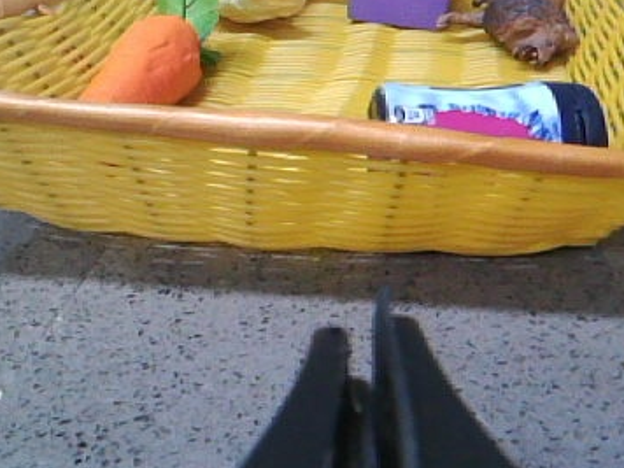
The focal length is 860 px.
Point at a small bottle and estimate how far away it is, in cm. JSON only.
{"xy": [542, 111], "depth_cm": 29.6}
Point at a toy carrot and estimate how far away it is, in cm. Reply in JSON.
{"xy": [153, 67], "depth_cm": 38.1}
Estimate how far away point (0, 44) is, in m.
0.35
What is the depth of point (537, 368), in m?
0.26
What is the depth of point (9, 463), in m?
0.22
